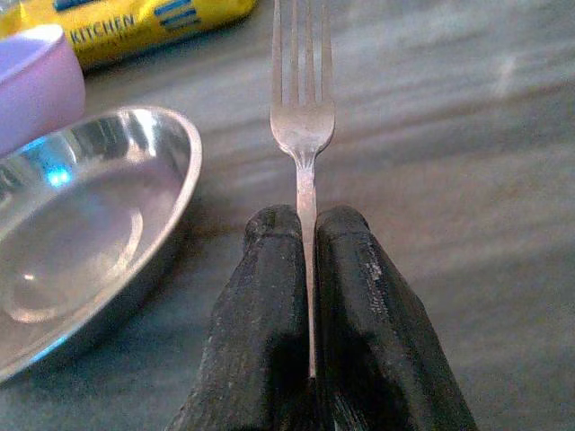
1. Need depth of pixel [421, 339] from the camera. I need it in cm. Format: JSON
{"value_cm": 5.7}
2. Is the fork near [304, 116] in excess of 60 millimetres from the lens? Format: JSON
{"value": true}
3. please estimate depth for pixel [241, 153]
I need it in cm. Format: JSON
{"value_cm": 18.7}
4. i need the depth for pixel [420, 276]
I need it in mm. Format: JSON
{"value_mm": 114}
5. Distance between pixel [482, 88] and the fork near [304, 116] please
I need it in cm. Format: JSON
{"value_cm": 9.7}
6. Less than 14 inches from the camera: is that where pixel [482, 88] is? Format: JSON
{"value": true}
